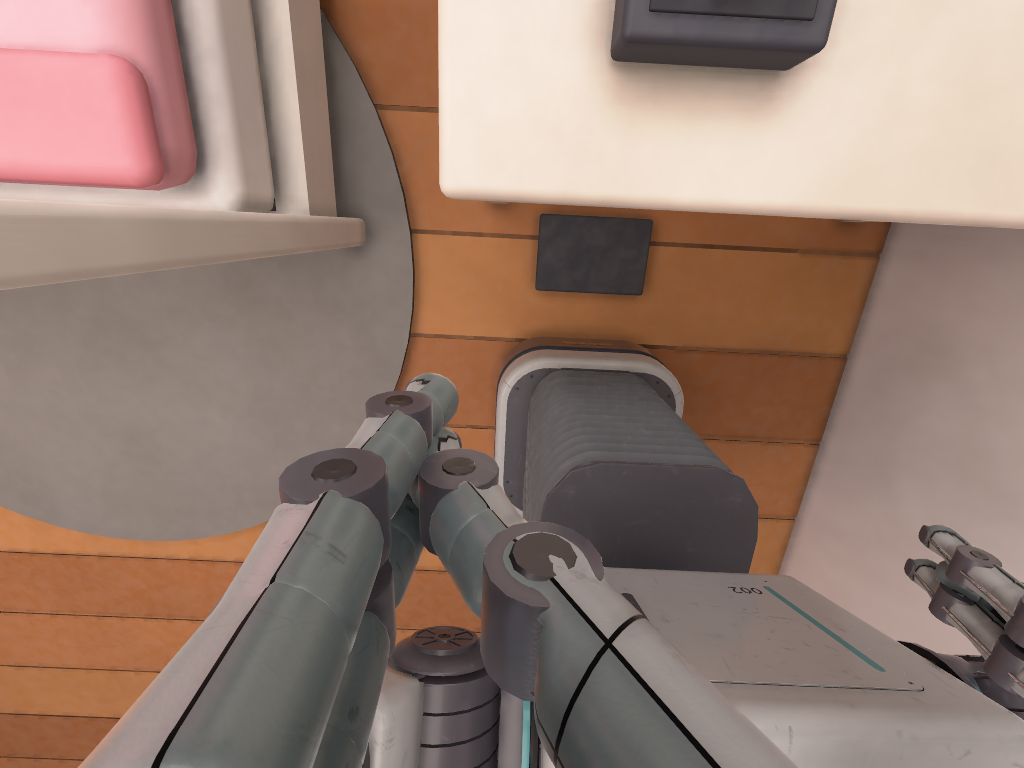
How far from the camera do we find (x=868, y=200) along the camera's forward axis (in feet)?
1.555

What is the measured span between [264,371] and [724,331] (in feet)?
4.501

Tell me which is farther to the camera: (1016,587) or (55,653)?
(55,653)

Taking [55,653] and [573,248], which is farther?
[55,653]

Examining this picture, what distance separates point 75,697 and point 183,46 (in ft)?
8.318

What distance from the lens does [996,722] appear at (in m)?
0.306

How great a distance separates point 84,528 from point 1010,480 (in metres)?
2.572

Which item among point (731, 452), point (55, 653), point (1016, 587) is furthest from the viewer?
point (55, 653)

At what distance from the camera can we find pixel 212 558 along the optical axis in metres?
1.579

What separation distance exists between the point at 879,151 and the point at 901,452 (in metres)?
0.991

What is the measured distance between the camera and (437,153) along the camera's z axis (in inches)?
44.54

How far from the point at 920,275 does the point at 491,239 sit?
1087mm

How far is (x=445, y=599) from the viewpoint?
1.636 m

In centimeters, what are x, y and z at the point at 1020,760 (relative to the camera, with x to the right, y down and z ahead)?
(34.5, 25.5, 29.6)

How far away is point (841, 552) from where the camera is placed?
129.8 centimetres

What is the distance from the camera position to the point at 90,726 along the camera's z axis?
1891 millimetres

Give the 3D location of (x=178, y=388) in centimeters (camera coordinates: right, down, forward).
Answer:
(-101.6, 1.4, 133.2)

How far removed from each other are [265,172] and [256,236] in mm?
254

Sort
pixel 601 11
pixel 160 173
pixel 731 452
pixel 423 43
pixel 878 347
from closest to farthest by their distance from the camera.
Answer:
1. pixel 601 11
2. pixel 160 173
3. pixel 423 43
4. pixel 878 347
5. pixel 731 452

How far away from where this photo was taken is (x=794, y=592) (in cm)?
50.7

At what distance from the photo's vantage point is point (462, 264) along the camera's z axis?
4.019 feet

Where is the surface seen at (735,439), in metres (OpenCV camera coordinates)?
(0.720, 0.179, 1.410)

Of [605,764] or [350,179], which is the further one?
[350,179]
